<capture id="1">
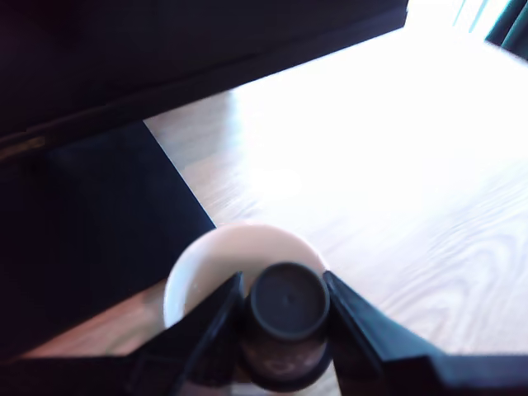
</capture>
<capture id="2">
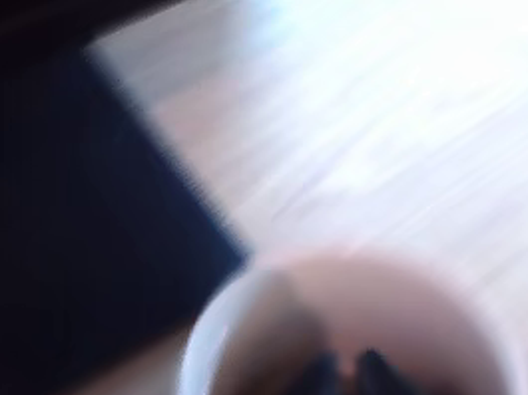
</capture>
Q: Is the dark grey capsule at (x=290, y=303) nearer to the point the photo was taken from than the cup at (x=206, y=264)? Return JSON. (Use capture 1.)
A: {"estimate": true}
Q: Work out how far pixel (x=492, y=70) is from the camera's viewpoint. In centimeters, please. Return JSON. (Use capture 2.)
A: {"estimate_cm": 37.0}
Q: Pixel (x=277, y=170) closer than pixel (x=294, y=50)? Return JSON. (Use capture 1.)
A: {"estimate": false}
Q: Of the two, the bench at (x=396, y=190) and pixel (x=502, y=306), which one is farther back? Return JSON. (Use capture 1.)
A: {"estimate": "bench at (x=396, y=190)"}
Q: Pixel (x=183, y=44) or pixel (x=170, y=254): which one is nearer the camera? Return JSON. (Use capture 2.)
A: {"estimate": "pixel (x=170, y=254)"}
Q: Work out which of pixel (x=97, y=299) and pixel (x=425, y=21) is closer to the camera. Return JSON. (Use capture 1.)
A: {"estimate": "pixel (x=97, y=299)"}
